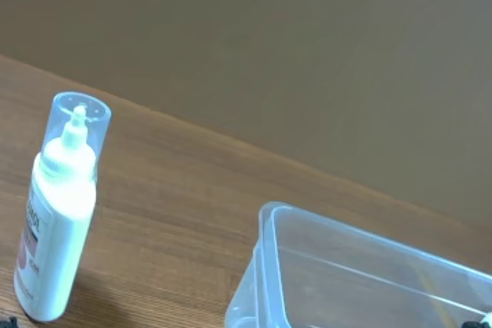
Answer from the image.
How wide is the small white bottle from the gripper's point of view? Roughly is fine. 3 cm
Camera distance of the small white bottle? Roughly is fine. 24 cm
